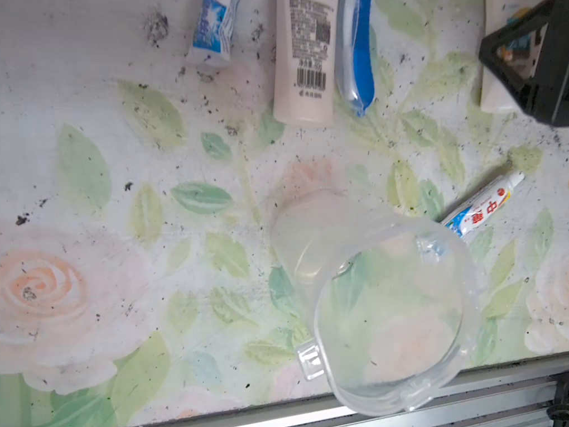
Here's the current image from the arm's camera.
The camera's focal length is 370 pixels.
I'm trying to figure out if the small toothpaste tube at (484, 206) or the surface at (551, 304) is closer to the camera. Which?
the small toothpaste tube at (484, 206)
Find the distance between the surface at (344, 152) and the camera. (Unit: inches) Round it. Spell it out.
eleven inches
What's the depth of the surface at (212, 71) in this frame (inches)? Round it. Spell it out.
ten inches
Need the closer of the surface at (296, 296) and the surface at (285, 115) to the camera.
the surface at (285, 115)
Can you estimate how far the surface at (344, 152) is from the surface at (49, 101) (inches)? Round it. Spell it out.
seven inches
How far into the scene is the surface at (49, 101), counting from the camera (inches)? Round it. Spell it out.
ten inches
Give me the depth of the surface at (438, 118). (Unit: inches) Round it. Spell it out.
eleven inches
